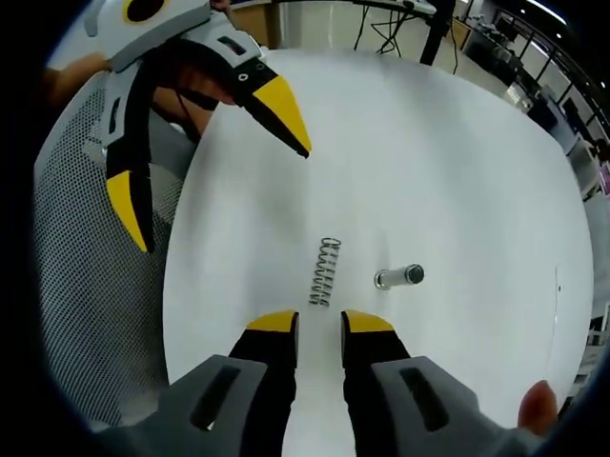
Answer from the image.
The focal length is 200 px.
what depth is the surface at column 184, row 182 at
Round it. 0.19 m
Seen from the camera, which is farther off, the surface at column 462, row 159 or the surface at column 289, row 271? The surface at column 462, row 159
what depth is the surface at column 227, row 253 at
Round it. 0.16 m
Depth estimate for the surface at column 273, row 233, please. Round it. 0.16 m
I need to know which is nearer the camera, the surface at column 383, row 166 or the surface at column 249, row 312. The surface at column 249, row 312
